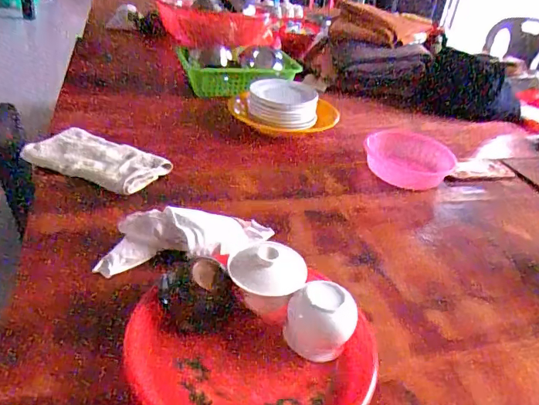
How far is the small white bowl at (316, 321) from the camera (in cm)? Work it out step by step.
Edges: (321, 280), (321, 362)
Real span ≈ 8.9 cm
Span in the image = 362 - 280 = 82 px
Focal length ≈ 450 px
Distance = focal length · real span / span in the image = 450 · 8.9 / 82 = 48.8 cm
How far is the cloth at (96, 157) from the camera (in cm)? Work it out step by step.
Edges: (28, 143), (149, 184)
Real span ≈ 22.4 cm
Span in the image = √((149 - 28)² + (184 - 143)²) = 128 px
Distance = focal length · real span / span in the image = 450 · 22.4 / 128 = 78.8 cm
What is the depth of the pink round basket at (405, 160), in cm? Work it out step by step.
Edges: (364, 147), (457, 163)
Real span ≈ 18.8 cm
Span in the image = √((457 - 364)² + (163 - 147)²) = 94 px
Distance = focal length · real span / span in the image = 450 · 18.8 / 94 = 90.0 cm
